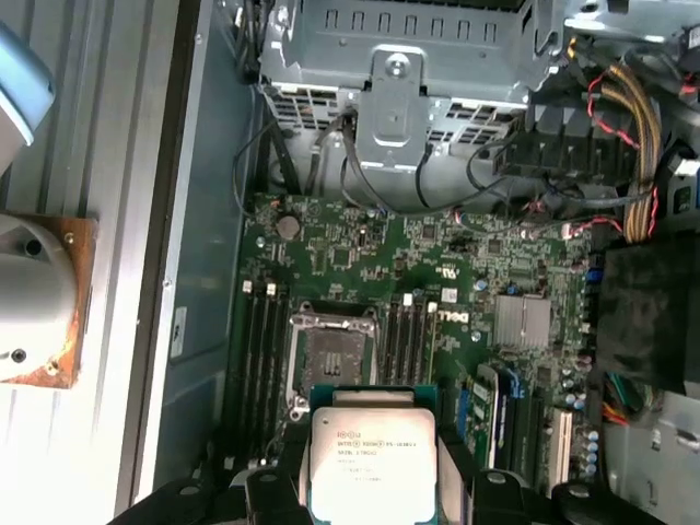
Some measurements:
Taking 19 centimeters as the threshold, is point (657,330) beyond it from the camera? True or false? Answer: True
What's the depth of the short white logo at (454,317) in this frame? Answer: Estimated at 37.7 centimeters.
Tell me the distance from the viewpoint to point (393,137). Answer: Roughly 30.3 centimeters.
